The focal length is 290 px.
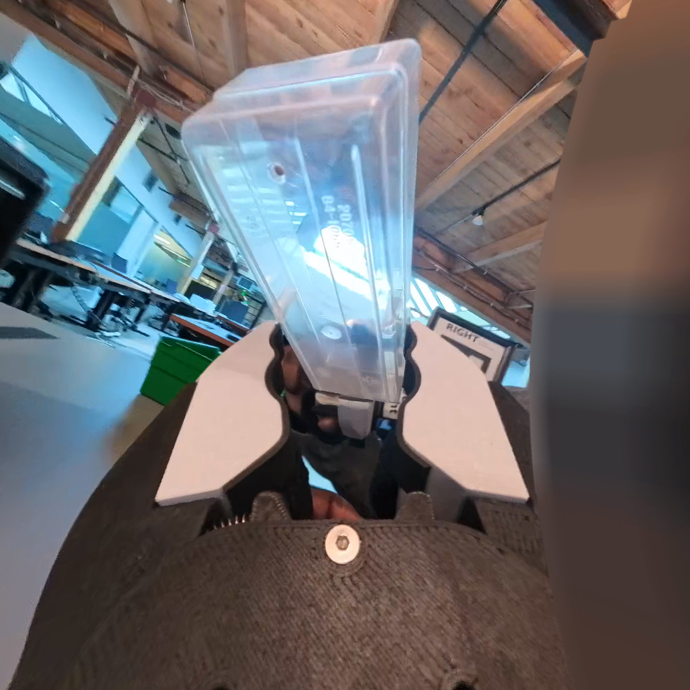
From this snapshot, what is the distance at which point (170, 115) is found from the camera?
3.795 m

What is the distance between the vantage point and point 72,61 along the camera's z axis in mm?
3609

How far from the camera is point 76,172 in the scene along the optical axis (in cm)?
459.2

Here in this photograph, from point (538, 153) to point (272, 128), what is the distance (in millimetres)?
3569

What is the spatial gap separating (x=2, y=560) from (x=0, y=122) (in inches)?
240.68

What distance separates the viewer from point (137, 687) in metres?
0.036

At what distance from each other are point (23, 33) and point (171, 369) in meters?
5.892

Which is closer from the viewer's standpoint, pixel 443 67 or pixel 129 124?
pixel 443 67

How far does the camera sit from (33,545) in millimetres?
175

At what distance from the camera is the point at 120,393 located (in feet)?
1.458

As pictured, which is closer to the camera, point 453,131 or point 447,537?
point 447,537

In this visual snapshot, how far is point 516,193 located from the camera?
3.172 meters

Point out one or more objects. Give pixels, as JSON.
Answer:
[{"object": "clear plastic drawer", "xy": [306, 209]}]

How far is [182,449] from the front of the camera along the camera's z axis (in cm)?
7.0

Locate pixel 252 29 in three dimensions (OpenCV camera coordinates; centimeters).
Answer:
(-89.4, -304.8, 279.8)

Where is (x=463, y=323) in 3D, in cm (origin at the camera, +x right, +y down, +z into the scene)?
(33.9, -6.1, 82.7)

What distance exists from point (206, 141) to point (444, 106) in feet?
11.343

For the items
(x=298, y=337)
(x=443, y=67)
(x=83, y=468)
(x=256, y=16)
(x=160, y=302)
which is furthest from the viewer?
(x=160, y=302)
